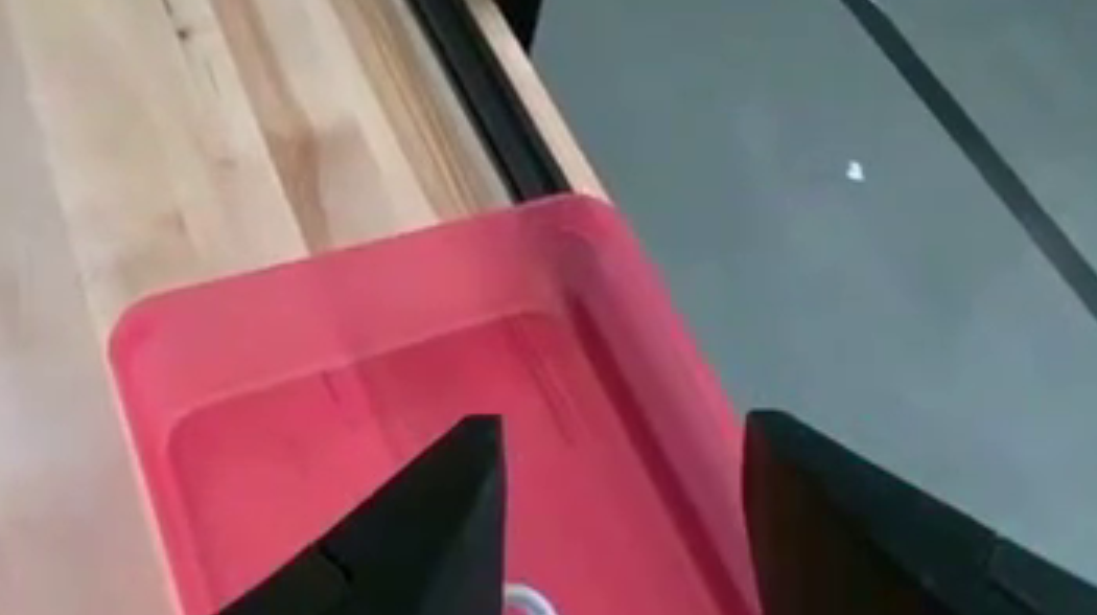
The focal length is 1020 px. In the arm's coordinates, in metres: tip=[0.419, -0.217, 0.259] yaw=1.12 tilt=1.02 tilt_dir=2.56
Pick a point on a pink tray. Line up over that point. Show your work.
Pink tray: pixel (302, 368)
Spot straight below the gripper: below the picture
Offset right in the picture ≈ -0.050 m
Offset up in the picture ≈ 0.160 m
Picture right, in the arm's axes = (cos(yaw), sin(yaw)) = (cos(1.12), sin(1.12)) = (0.436, 0.900)
Picture up, in the arm's axes = (-sin(yaw), cos(yaw)) = (-0.900, 0.436)
Move = offset right × picture right + offset up × picture up = -0.050 × (0.436, 0.900) + 0.160 × (-0.900, 0.436) = (-0.166, 0.025) m
Target = tip + move = (0.419, -0.217) + (-0.166, 0.025) = (0.253, -0.192) m
Length of the move = √((-0.166)² + 0.025²) = 0.168 m
Lined up to begin with (within 0.02 m)? 0.168 ≥ 0.02, so no
